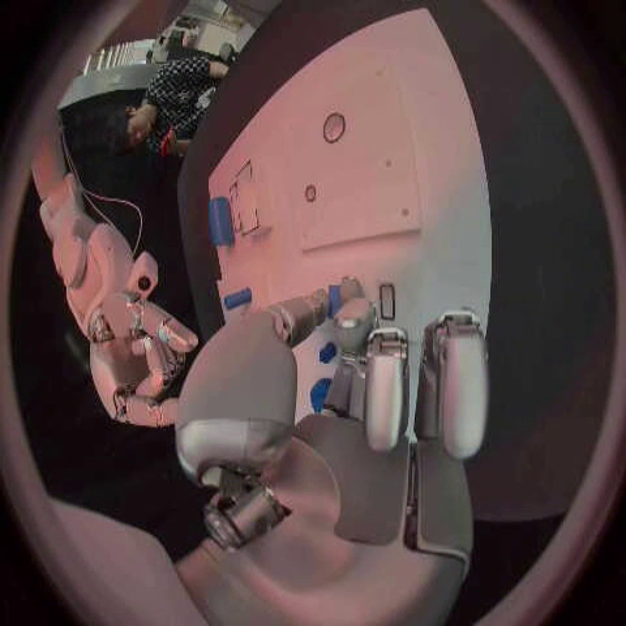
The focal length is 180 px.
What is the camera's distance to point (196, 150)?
30.6 cm

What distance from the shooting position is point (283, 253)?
192 millimetres

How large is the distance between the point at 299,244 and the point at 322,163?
0.215 ft

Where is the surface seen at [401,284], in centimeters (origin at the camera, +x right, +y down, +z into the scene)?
(6.5, -1.6, 12.2)

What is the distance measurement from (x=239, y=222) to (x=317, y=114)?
0.479 feet

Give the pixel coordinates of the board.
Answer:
(431, 131)

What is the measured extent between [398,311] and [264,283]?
0.167 meters

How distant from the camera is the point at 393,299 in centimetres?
12.7

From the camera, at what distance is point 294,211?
0.165m

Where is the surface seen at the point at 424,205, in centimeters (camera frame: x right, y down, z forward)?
(7.6, -5.9, 10.0)

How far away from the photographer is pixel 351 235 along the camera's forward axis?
13.3 centimetres

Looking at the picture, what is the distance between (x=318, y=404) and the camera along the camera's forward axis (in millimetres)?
194

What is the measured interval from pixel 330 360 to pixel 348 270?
0.075 meters

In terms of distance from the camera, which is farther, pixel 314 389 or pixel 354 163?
pixel 314 389

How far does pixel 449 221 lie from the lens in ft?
0.303

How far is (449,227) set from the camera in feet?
0.306

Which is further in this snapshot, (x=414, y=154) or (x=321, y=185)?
(x=321, y=185)

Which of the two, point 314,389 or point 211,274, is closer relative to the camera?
point 314,389
